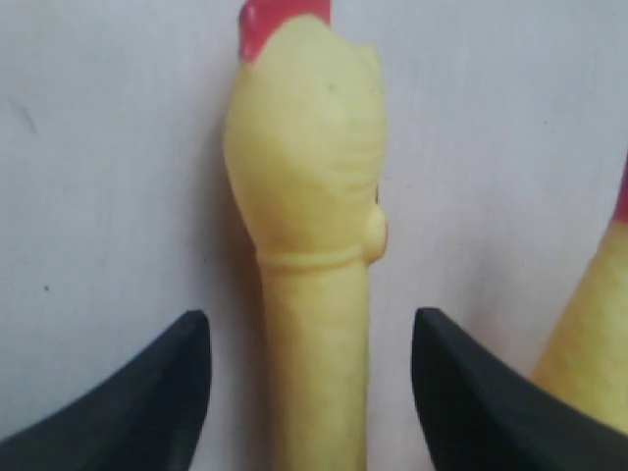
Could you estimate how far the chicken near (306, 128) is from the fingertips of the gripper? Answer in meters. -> roughly 0.058 m
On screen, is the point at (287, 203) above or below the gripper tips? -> above
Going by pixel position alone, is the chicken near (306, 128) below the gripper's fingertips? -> no
